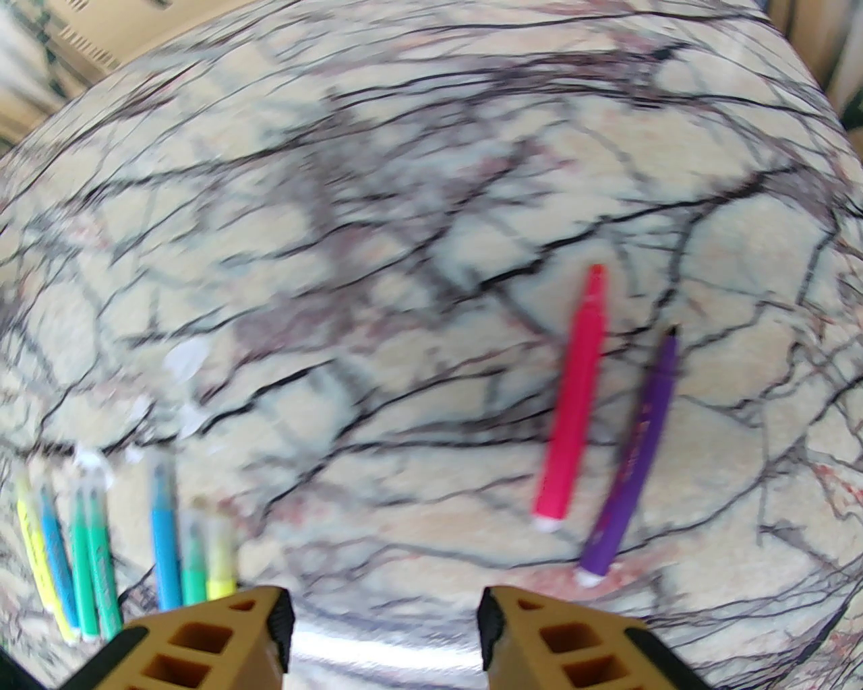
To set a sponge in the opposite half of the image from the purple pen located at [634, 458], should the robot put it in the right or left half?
left
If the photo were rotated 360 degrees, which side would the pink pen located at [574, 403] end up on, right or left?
right
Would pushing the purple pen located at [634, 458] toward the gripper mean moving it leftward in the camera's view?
yes
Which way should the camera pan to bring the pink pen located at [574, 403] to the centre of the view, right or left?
right
